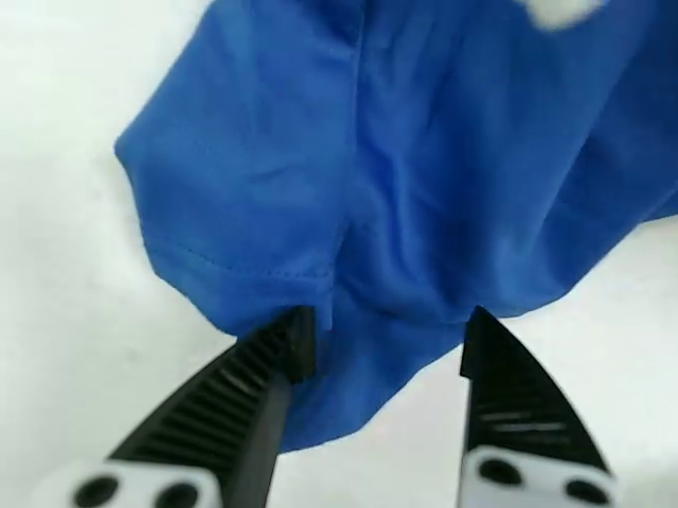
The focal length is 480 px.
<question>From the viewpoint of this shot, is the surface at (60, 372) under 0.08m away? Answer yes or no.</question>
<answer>no</answer>
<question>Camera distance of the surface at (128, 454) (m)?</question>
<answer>about 0.081m</answer>
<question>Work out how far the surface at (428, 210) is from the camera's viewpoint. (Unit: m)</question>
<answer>about 0.153m</answer>
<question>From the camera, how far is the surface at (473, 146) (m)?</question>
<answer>about 0.142m</answer>
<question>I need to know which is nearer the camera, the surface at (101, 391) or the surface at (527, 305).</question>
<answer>the surface at (527, 305)</answer>
